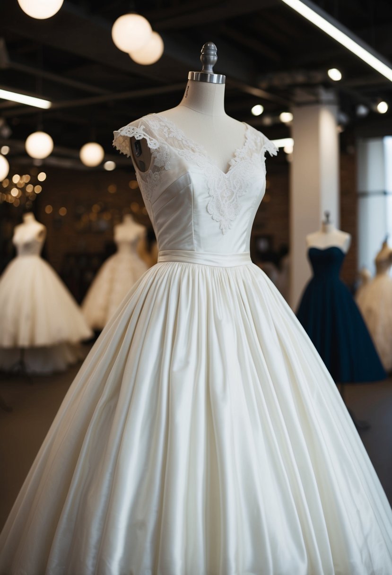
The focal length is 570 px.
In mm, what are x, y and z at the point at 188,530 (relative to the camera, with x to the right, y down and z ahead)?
(-21, 672, 1570)

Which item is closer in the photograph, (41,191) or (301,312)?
(301,312)

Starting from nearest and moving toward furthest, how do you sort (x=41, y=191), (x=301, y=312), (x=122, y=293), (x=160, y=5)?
(x=301, y=312), (x=160, y=5), (x=122, y=293), (x=41, y=191)

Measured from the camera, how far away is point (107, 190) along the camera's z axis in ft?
39.9

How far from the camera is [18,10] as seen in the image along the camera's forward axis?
4379 millimetres

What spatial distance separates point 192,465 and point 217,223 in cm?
83

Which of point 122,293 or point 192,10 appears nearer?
point 192,10

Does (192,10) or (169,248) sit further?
(192,10)

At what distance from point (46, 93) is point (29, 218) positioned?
5.86ft

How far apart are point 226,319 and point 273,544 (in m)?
0.68

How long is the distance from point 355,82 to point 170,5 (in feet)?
7.59

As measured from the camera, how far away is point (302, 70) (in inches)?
239

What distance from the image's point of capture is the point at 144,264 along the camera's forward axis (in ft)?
28.4

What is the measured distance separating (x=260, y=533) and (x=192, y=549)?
0.19m

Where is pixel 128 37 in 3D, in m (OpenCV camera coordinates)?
(-0.44, -1.65, 3.74)

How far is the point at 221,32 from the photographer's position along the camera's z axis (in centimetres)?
591

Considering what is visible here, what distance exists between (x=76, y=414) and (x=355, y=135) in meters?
8.52

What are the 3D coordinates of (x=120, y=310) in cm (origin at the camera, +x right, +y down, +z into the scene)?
(-27, 8, 203)

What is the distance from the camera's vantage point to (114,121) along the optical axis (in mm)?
9438

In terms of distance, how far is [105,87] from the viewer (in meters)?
7.01

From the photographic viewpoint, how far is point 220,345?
5.90ft

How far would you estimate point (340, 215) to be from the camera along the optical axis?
977cm

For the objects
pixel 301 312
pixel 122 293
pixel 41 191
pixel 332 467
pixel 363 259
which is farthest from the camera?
pixel 41 191
